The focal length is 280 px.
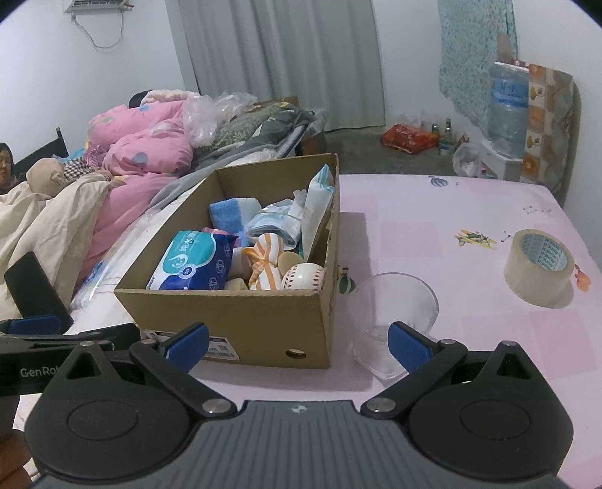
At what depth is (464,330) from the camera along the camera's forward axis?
0.26 meters

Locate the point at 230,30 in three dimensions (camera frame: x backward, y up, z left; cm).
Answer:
(-222.9, 243.5, 75.3)

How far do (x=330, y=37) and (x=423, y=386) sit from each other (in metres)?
3.05

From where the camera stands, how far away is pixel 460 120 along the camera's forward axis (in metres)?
1.82

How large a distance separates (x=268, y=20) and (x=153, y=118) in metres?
2.26

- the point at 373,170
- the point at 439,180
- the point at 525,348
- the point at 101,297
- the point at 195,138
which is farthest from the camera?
the point at 373,170

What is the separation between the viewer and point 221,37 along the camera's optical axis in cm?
229.0

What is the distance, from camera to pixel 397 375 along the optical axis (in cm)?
24.1

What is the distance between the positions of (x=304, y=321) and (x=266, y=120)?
0.89 m

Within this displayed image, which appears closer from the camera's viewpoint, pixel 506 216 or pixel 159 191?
pixel 506 216

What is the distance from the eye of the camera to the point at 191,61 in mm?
2456

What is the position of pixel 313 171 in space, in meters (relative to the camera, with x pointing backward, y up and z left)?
(-0.447, 0.140, -0.022)

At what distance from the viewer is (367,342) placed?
214 mm

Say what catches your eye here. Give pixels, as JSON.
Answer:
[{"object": "clear plastic cup", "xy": [393, 317]}]

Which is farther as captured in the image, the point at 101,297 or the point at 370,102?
the point at 370,102

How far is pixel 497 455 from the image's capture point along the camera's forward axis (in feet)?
0.11

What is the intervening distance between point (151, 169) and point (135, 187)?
0.540 ft

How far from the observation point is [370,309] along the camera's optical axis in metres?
0.26
